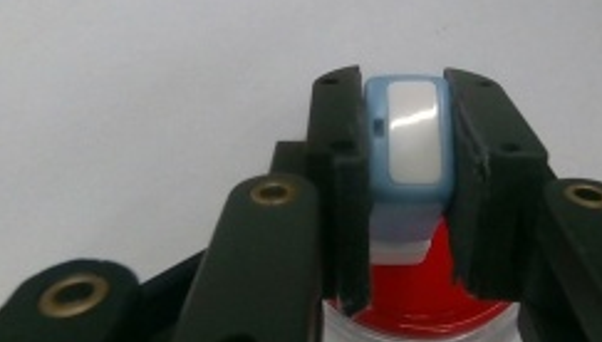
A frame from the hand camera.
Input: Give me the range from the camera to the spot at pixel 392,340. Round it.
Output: 0.14 m
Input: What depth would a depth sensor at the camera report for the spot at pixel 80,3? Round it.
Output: 0.21 m
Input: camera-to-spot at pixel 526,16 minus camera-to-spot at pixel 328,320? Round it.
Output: 0.05 m
